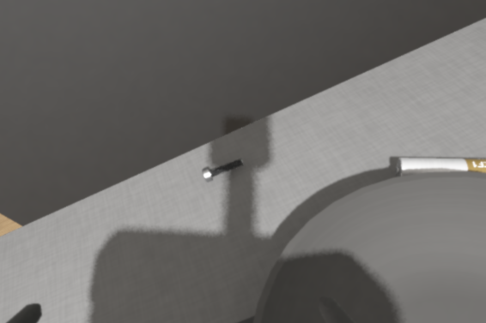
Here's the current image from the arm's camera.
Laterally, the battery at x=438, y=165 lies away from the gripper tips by 124 millimeters to the right.
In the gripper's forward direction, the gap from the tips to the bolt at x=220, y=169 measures 108 millimeters.
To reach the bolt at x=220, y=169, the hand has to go right.
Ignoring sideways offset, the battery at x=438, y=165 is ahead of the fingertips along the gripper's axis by 65 millimeters.
